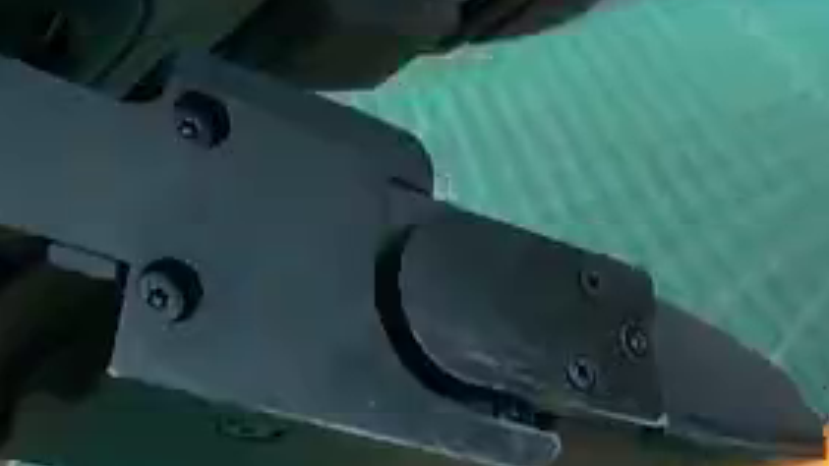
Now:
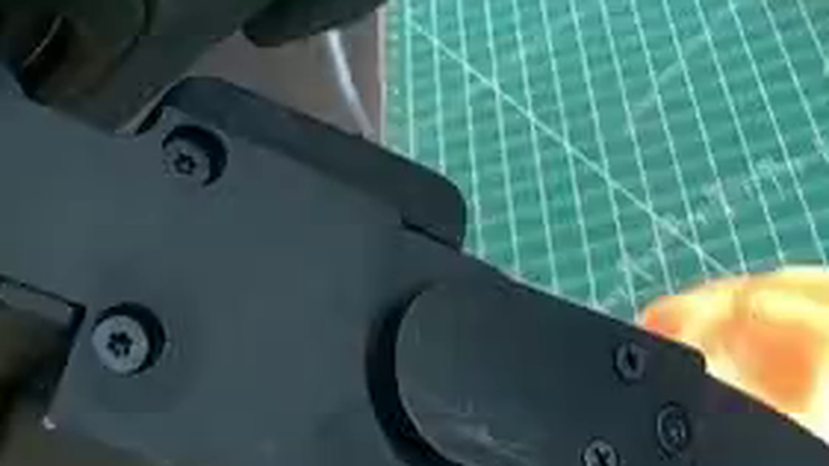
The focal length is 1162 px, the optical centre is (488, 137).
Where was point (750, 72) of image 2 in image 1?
out of view
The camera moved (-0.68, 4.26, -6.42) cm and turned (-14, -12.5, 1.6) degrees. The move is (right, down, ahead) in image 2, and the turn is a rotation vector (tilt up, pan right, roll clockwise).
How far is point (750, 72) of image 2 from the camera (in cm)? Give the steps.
In image 1: out of view, so can't triangulate
Depth by eye ~ 33.9 cm
